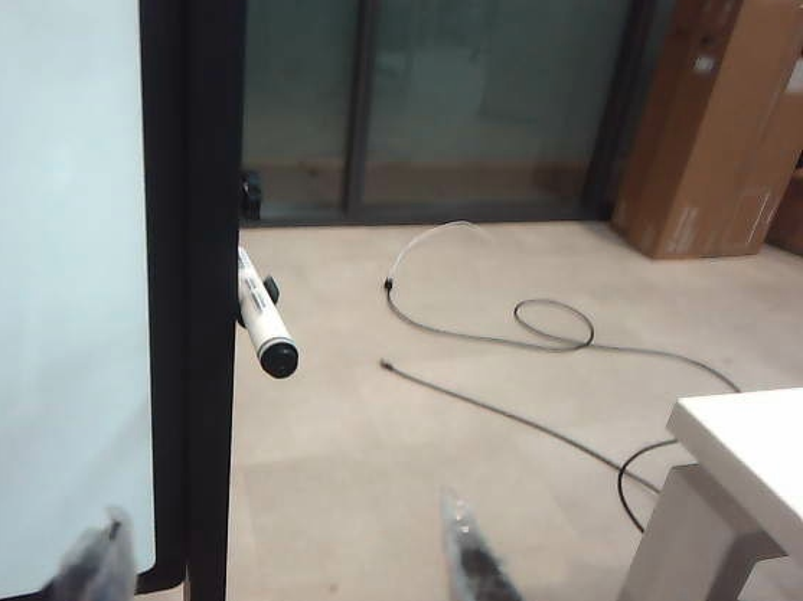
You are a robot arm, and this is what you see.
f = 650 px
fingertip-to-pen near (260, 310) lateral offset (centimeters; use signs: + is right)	-3.3
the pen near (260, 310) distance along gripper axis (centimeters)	16.6
